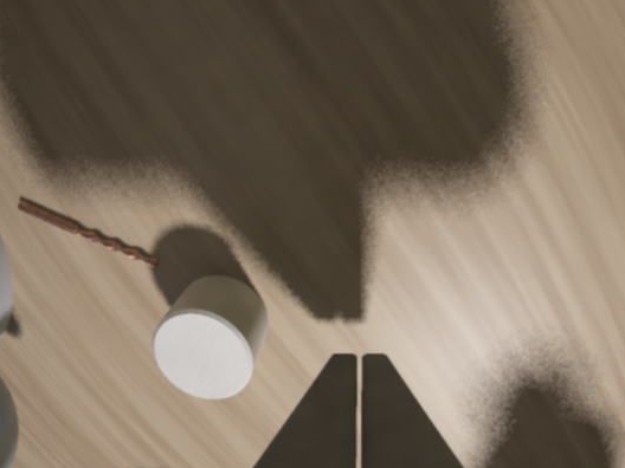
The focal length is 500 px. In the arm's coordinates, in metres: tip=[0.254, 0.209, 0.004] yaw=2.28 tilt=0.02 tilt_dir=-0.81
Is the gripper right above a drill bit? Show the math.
Drill bit: at (85, 234)
Going straight down, the gripper lands at: (361, 338)
Error right in the image: about -0.086 m
Error up in the image: about 0.033 m
Image right, in the arm's axes = (cos(yaw), sin(yaw)) = (cos(2.28), sin(2.28)) = (-0.651, 0.759)
Image up, in the arm's axes = (-sin(yaw), cos(yaw)) = (-0.759, -0.651)
Move = error right * image right + error up * image up = -0.086 * (-0.651, 0.759) + 0.033 * (-0.759, -0.651) = (0.031, -0.087) m
Goal = tip + move = (0.254, 0.209) + (0.031, -0.087) = (0.285, 0.122) m
Length of the move = sqrt(0.031^2 + (-0.087)^2) = 0.092 m
Lined up (within 0.02 m)? 0.092 >= 0.02, so no
